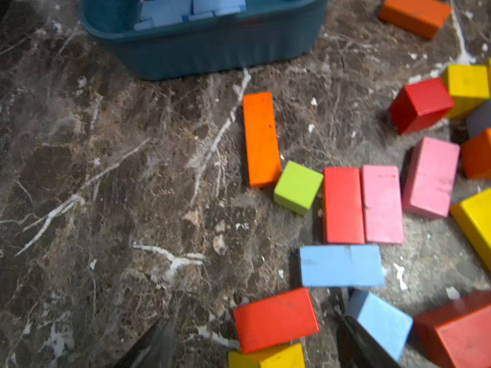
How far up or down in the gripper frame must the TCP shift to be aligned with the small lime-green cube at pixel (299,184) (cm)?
1.5 cm up.
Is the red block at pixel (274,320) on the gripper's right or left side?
Right.
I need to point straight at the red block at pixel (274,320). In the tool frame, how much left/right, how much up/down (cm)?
1.7 cm right and 6.6 cm down.
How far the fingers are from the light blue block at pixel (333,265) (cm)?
10.2 cm.
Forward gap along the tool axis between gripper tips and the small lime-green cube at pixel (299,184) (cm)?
10.4 cm.
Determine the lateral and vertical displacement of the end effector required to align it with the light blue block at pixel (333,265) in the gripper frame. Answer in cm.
6.3 cm right and 3.6 cm down.
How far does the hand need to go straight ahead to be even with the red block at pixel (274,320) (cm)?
5.1 cm.
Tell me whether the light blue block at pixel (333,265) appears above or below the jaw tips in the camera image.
Above.
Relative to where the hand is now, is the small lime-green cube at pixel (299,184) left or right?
Right.
